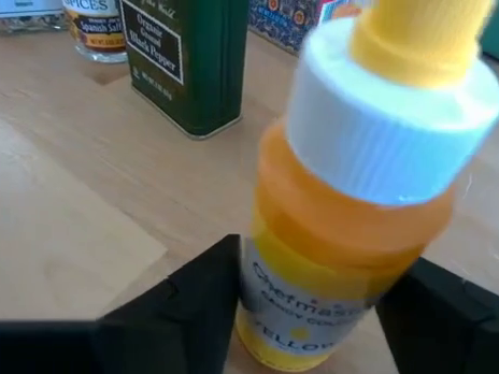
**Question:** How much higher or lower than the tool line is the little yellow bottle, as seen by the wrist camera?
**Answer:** The little yellow bottle is 4.4 centimetres up.

